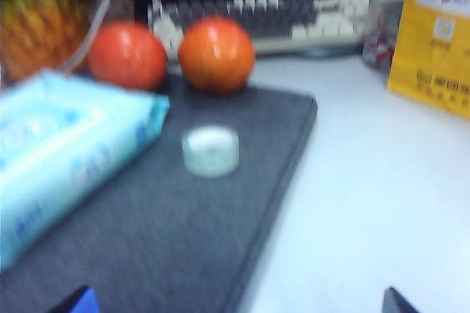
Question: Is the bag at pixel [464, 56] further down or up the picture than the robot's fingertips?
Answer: up

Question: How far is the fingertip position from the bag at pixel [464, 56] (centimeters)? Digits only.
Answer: 38.0

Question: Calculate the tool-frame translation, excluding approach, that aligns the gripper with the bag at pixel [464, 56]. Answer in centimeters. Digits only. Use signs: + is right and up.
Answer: [20.1, -3.4]

